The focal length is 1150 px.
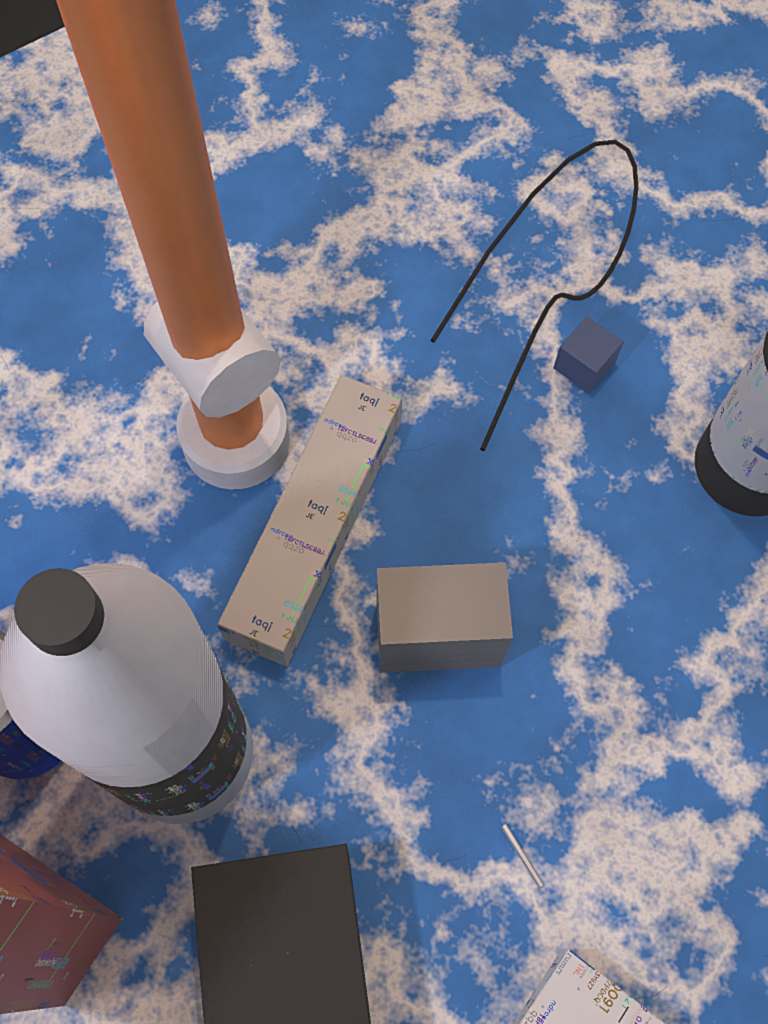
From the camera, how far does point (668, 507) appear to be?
78.1 centimetres

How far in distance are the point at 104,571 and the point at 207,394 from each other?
180 millimetres

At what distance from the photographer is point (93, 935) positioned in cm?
63.6

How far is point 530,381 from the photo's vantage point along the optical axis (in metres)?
0.816

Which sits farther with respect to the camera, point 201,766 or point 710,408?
point 710,408

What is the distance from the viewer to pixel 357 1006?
23.79 inches

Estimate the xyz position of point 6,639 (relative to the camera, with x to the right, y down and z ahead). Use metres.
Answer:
(-0.163, 0.055, 0.498)

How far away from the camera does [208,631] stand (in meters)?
0.746

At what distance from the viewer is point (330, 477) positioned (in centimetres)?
74.6

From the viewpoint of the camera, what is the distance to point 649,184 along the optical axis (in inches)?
34.60

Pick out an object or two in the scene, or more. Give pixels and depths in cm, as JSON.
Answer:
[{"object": "block", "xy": [443, 617], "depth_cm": 67.9}]

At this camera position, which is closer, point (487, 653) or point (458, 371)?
point (487, 653)

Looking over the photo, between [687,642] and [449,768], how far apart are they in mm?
176

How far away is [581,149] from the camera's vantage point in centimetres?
88.7

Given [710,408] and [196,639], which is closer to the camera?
[196,639]

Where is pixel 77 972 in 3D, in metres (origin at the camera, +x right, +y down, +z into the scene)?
(-0.173, 0.259, 0.648)

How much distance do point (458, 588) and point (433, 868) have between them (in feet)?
0.558

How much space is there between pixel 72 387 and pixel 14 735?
28.1cm
